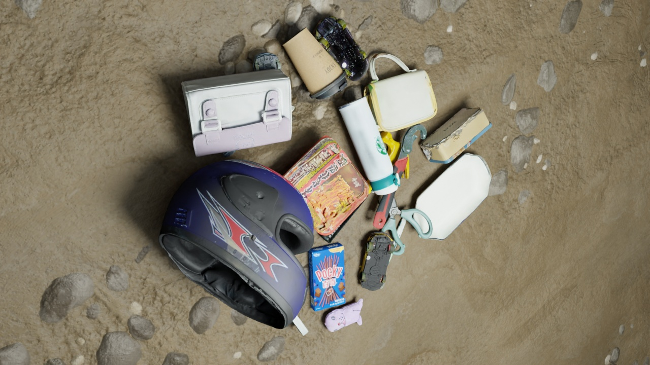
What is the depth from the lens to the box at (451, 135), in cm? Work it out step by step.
Opposite edges: (427, 159), (484, 111)
Actual span across the line of sight ≈ 18.7 cm
Apparent span = √((484 − 427)² + (159 − 111)²) = 75 px
Focal length ≈ 470 px
Depth = focal length × actual span ÷ apparent span = 470 × 18.7 ÷ 75 = 117.2 cm
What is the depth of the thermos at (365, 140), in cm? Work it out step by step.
Opposite edges: (351, 102), (389, 193)
Actual span across the line of sight ≈ 22.5 cm
Apparent span = √((389 − 351)² + (193 − 102)²) = 99 px
Depth = focal length × actual span ÷ apparent span = 470 × 22.5 ÷ 99 = 106.8 cm
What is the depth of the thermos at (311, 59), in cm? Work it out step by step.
Opposite edges: (299, 32), (333, 94)
Actual span across the line of sight ≈ 14.9 cm
Apparent span = √((333 − 299)² + (94 − 32)²) = 71 px
Depth = focal length × actual span ÷ apparent span = 470 × 14.9 ÷ 71 = 98.6 cm
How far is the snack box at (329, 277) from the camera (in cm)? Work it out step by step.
Opposite edges: (326, 244), (329, 308)
Actual span across the line of sight ≈ 15.5 cm
Apparent span = √((329 − 326)² + (308 − 244)²) = 64 px
Depth = focal length × actual span ÷ apparent span = 470 × 15.5 ÷ 64 = 113.8 cm
